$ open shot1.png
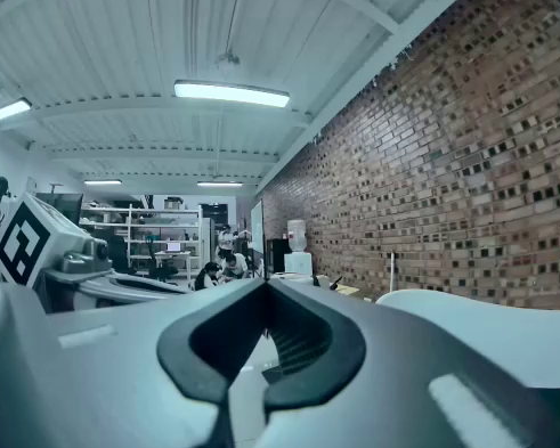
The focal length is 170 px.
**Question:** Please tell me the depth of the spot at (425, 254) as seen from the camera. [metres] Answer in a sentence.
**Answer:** From the viewpoint of this photo, the spot at (425, 254) is 1.05 m away.

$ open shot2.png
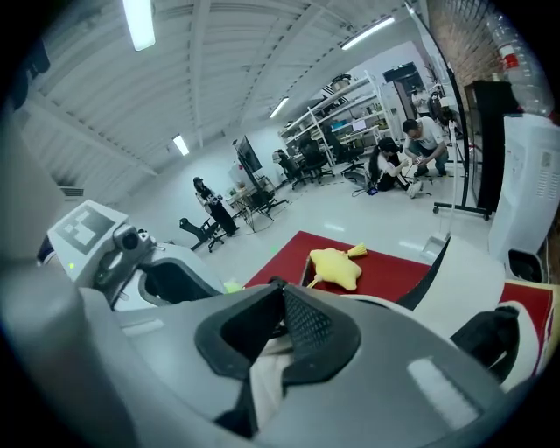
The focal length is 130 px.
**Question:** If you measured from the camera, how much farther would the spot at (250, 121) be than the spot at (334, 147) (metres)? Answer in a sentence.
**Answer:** The offset in depth of the spot at (250, 121) relative to the spot at (334, 147) is 1.64 m.

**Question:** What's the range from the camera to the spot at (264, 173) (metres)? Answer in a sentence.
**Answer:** Looking through the camera, the spot at (264, 173) is about 4.61 m away.

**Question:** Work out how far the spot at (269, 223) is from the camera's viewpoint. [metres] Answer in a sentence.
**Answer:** Measured from the camera, the spot at (269, 223) is 2.62 m away.

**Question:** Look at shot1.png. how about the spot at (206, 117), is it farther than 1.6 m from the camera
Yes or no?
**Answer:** Yes.

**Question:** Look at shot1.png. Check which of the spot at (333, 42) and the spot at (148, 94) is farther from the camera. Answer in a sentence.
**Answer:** Depth comparison of the spot at (333, 42) and the spot at (148, 94): the farther is the spot at (148, 94).

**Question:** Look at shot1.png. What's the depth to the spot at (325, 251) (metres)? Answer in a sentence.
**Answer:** The distance between the lens and the spot at (325, 251) is 2.21 m.

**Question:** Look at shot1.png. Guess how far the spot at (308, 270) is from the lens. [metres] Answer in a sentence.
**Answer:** The camera sees the spot at (308, 270) at a depth of 2.28 m.

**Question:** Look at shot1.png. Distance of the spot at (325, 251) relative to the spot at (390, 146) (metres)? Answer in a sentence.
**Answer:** The straight-line distance between the spot at (390, 146) and the spot at (325, 251) is 1.44 m.

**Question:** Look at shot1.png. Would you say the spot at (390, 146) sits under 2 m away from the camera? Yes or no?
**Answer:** Yes.

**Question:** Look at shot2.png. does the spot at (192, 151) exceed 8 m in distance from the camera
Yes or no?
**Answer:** No.

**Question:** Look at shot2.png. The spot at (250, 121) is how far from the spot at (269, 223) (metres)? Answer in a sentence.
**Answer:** A string stretched from the spot at (269, 223) to the spot at (250, 121) would measure 4.14 m.

